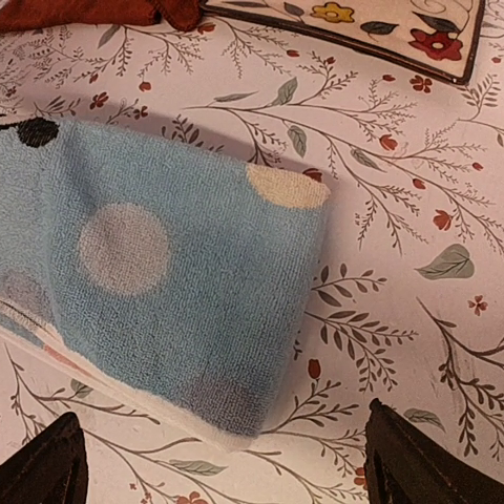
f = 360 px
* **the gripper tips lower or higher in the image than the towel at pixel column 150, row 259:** Lower.
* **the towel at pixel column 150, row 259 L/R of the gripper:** Left.
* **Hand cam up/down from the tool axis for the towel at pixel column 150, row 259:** Up.
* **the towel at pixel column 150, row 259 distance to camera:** 17.0cm.
